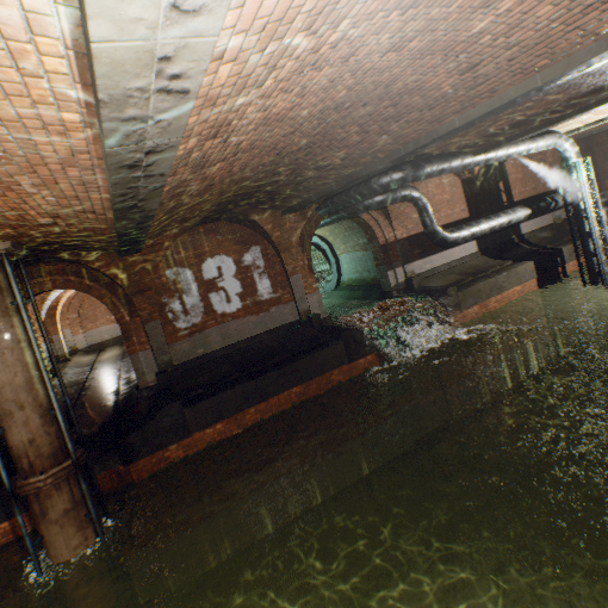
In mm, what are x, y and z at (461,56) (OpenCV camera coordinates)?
(1707, -2691, 4023)

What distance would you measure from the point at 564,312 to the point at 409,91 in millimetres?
15700

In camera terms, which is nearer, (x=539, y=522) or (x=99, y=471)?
(x=99, y=471)

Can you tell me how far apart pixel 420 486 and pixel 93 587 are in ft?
28.9

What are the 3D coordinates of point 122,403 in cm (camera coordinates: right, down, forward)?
(-593, 319, 1242)

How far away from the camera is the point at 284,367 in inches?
440

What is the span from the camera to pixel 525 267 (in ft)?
50.9

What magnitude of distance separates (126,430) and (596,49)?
11290mm

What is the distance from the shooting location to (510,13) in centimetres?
337

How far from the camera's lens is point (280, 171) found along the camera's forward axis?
742 cm

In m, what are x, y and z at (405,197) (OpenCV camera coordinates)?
(3.39, -3.61, 12.68)

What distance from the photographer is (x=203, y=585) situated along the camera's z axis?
1022cm

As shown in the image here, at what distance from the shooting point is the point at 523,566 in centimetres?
947

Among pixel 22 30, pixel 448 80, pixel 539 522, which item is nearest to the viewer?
pixel 22 30

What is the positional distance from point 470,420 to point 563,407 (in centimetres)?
341

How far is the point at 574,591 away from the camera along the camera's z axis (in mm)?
8720

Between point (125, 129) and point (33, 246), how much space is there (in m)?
6.80

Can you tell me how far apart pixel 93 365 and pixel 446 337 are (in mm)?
19475

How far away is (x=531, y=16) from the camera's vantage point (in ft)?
11.3

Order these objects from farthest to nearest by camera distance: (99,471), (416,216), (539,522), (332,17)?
(416,216) → (539,522) → (99,471) → (332,17)

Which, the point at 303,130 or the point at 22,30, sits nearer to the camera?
the point at 22,30

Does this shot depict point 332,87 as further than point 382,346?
No

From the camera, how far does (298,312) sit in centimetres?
1379
